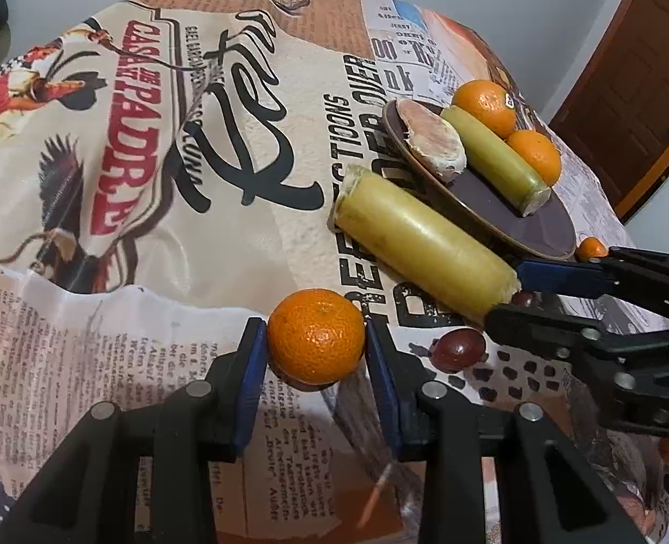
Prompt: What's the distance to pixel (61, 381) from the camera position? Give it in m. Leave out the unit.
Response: 0.096

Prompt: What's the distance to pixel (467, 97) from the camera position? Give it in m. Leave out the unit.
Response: 0.255

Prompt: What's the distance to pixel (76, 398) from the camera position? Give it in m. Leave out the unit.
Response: 0.092

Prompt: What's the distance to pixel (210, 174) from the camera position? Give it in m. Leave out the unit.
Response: 0.168

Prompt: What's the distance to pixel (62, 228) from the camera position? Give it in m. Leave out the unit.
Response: 0.123

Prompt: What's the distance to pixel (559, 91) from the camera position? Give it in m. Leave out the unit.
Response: 1.584

